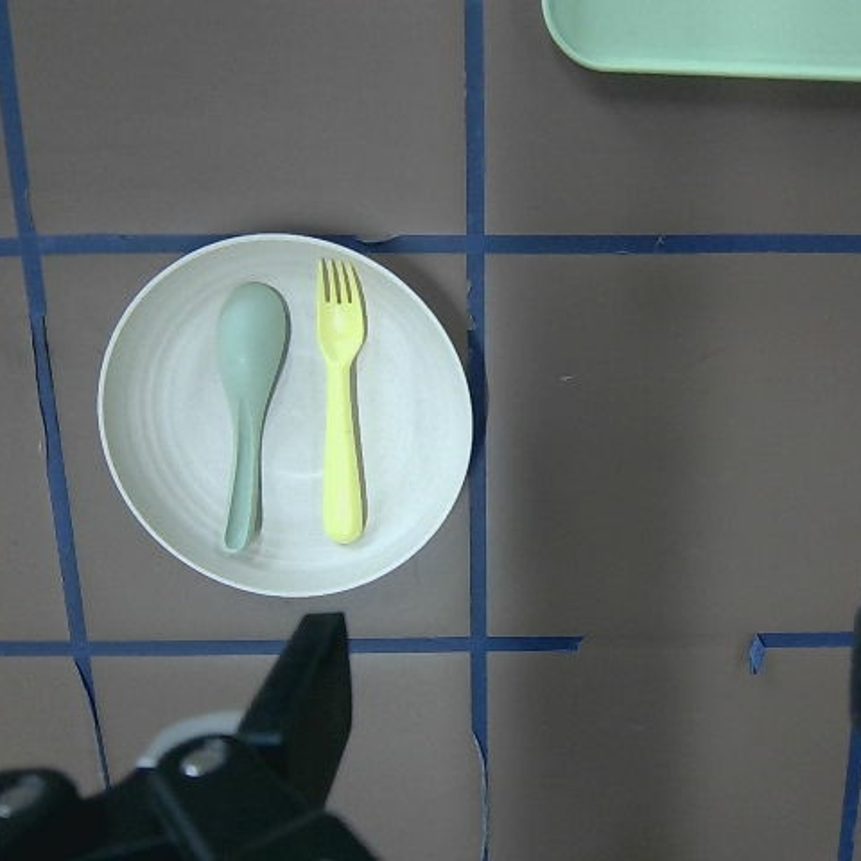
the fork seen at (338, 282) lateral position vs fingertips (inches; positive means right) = -4.9
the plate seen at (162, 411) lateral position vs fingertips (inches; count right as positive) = -8.9
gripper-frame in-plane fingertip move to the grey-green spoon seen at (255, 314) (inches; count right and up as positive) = -6.7, 1.5
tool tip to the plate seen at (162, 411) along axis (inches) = 12.0
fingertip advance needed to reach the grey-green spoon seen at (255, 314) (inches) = 11.8
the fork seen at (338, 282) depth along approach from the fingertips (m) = 0.302
